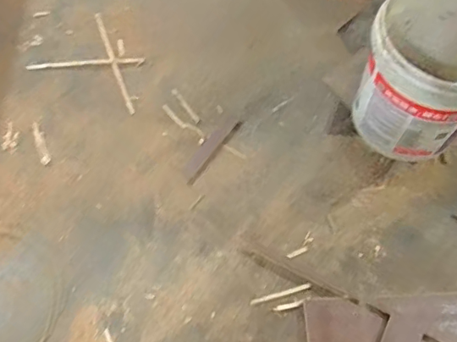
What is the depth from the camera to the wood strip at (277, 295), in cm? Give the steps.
Edges: (249, 303), (311, 285)
Real span across the line of sight ≈ 16.4 cm
Span in the image = √((311 - 249)² + (303 - 285)²) = 65 px
Focal length ≈ 480 px
Distance = focal length × real span / span in the image = 480 × 16.4 / 65 = 121.1 cm
